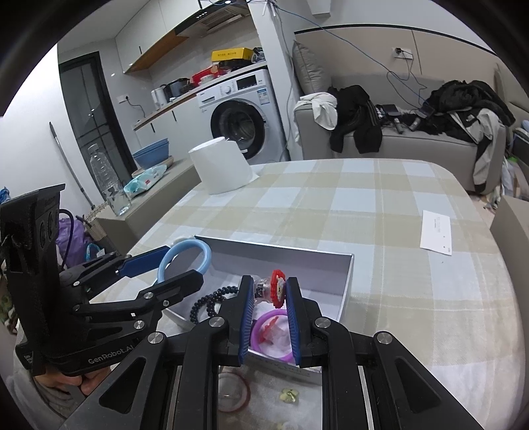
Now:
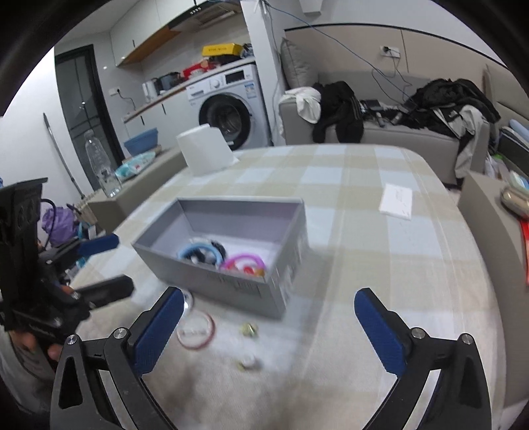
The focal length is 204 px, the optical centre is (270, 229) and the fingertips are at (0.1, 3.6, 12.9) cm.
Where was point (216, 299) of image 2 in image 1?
[248, 361]
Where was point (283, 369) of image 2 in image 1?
out of view
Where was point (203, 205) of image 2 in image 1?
[228, 245]
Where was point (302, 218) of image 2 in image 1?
[351, 271]
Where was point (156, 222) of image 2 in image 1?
[173, 261]
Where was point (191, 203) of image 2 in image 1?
[212, 242]
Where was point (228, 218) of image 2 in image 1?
[258, 262]
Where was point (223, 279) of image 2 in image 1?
[264, 359]
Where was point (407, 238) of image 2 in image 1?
[449, 280]
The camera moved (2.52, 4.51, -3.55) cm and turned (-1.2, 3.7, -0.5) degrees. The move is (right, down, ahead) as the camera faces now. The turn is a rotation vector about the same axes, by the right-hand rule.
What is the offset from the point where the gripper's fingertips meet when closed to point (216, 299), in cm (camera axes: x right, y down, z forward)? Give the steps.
Same point in image 1: (248, 361)
Lens distortion: too large to triangulate
Estimated depth ≈ 19.5 cm
Right of the camera ≈ -5.6 cm
Down from the camera ≈ 7.1 cm
From the fingertips = (right, down, depth) - fingertips = (-5.6, 7.1, 19.5) - (0.1, 3.6, 12.9) = (-5.7, 3.5, 6.6) cm
If I closed now, would that point be between the fingertips? no
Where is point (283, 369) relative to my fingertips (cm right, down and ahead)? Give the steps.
Same point in image 1: out of view, so can't triangulate
Estimated depth ≈ 13.5 cm
Right of the camera ≈ 1.1 cm
Down from the camera ≈ 11.1 cm
From the fingertips = (right, down, depth) - fingertips = (1.1, 11.1, 13.5) - (0.1, 3.6, 12.9) = (1.0, 7.5, 0.6) cm
If I closed now, would that point be between the fingertips? no
